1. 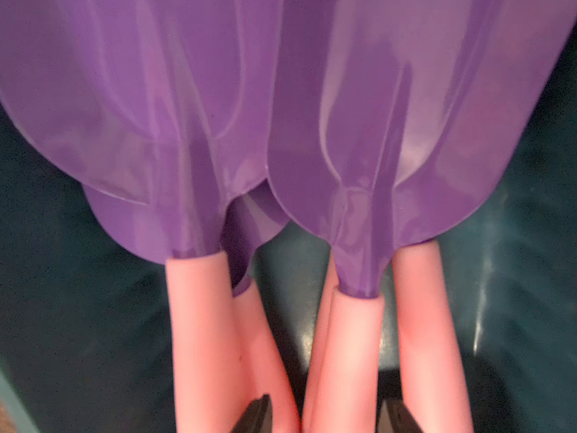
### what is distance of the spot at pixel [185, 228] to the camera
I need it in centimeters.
approx. 8.9 centimetres

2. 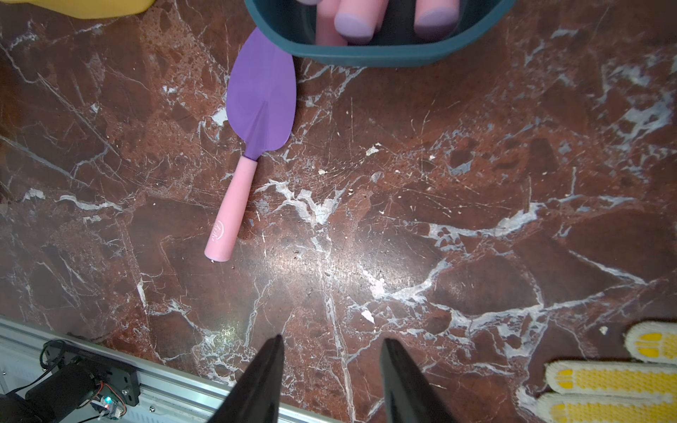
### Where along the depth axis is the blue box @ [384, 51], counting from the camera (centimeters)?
approx. 13.6 centimetres

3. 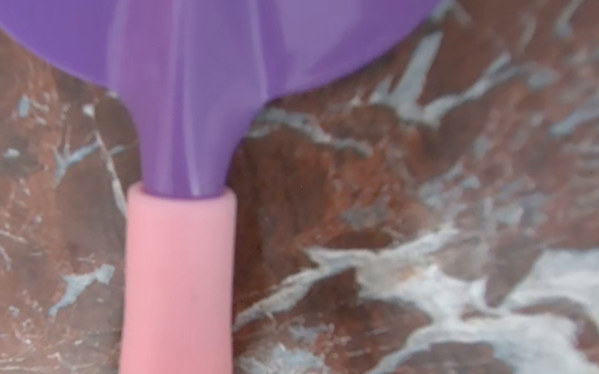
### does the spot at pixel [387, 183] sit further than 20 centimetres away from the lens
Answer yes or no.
no

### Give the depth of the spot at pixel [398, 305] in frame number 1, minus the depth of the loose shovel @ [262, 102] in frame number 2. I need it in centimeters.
-12.5 centimetres

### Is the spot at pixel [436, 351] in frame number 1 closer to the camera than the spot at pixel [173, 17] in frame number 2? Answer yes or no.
yes

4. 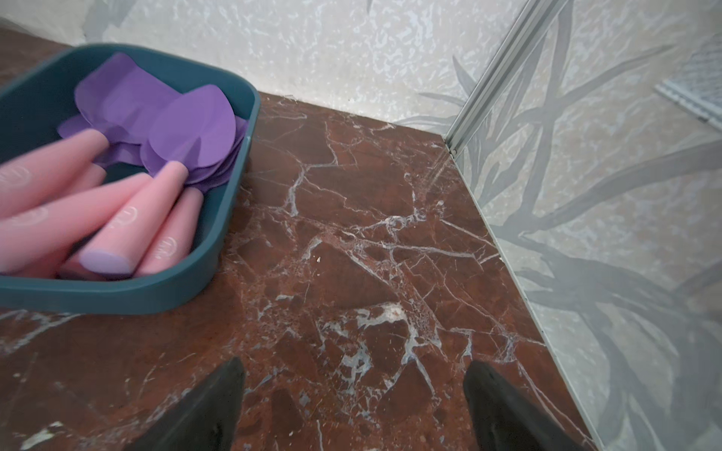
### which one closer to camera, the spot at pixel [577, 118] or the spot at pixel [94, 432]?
the spot at pixel [94, 432]

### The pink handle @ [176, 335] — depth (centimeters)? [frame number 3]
approx. 6.0 centimetres

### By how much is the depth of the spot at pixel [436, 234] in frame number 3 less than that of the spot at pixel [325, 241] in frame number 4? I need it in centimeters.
19.3 centimetres

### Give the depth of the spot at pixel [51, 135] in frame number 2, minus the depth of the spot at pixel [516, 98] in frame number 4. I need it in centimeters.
-11.2 centimetres

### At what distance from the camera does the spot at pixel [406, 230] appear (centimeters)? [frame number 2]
approx. 22.4 centimetres

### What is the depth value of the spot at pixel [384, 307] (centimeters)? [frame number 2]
approx. 24.8 centimetres

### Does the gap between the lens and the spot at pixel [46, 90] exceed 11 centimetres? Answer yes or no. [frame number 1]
no

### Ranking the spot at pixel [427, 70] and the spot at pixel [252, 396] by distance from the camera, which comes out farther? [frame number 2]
the spot at pixel [427, 70]

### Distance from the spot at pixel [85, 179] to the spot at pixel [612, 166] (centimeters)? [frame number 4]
approx. 51.9 centimetres

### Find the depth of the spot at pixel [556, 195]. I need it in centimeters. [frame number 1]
approx. 8.4 centimetres

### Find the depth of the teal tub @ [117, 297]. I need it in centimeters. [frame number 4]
approx. 14.3 centimetres

